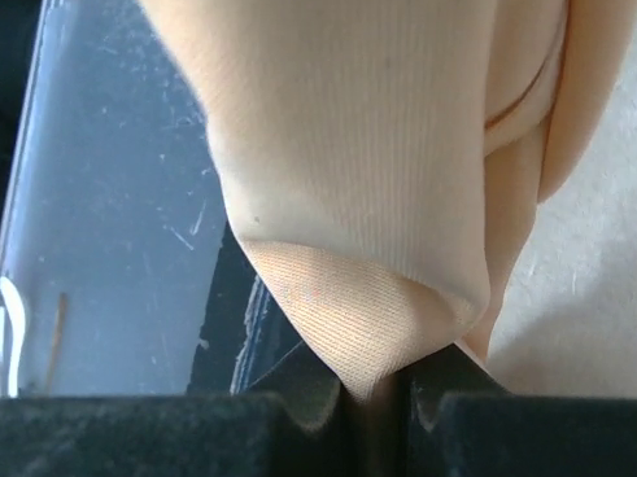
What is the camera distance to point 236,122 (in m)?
0.07

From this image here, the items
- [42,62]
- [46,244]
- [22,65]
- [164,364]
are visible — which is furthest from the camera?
[22,65]

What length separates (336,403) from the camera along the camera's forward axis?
7.5 cm

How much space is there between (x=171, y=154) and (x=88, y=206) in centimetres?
14.5

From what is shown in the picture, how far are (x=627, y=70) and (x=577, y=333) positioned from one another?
0.297 feet

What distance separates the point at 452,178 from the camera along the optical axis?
7.7cm

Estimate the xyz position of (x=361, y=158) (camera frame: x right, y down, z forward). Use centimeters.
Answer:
(0.6, -1.1, 7.5)

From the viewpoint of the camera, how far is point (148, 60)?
0.44 m

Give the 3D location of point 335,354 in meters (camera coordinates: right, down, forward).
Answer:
(0.003, 0.018, 0.088)

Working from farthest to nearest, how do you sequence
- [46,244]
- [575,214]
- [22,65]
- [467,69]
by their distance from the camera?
1. [22,65]
2. [46,244]
3. [575,214]
4. [467,69]

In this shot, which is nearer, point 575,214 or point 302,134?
point 302,134

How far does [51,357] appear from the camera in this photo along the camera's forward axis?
1.810ft

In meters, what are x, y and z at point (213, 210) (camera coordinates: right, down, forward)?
(-0.063, -0.017, 0.355)

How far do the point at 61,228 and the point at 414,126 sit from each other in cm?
54.4

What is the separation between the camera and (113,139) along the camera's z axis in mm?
481

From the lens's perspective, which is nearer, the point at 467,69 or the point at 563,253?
the point at 467,69

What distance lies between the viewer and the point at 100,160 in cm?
49.9

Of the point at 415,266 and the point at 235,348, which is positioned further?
the point at 235,348

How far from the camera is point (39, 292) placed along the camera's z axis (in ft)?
1.93

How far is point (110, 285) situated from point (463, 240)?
422mm

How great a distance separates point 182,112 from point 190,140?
0.03 m

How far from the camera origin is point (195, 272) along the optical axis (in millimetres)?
366

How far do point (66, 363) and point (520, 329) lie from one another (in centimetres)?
44.1
